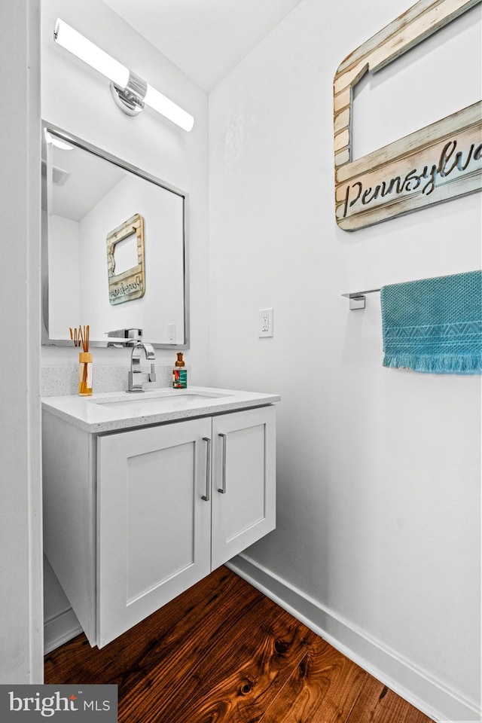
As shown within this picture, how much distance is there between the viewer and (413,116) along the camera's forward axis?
998 mm

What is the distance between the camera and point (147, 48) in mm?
1448

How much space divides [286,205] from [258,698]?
1.64m

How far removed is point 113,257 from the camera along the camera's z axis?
53.6 inches

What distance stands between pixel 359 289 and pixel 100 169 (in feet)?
3.47

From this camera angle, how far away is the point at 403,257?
1.03 metres

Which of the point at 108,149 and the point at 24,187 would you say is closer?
the point at 24,187

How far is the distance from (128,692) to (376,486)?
0.95 meters

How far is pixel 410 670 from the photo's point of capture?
100 cm

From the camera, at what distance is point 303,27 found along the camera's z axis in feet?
4.25

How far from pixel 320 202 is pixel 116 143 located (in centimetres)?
83

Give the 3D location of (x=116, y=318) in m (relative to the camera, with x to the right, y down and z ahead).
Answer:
(-0.49, -0.17, 1.35)

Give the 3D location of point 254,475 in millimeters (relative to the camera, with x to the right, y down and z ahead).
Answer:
(44, 385, 1153)

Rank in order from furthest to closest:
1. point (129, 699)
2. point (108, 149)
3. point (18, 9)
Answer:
point (108, 149) → point (129, 699) → point (18, 9)

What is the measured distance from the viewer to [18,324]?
0.41 meters

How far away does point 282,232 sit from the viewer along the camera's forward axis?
138cm

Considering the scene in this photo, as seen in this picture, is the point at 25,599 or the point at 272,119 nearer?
the point at 25,599

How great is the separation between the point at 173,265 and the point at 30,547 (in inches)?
52.2

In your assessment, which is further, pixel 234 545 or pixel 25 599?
pixel 234 545

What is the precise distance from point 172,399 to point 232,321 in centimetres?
48

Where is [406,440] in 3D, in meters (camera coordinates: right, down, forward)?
(0.50, 0.24, 1.03)

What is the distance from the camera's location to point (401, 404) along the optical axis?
1.04m

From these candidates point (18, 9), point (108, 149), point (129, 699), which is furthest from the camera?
point (108, 149)
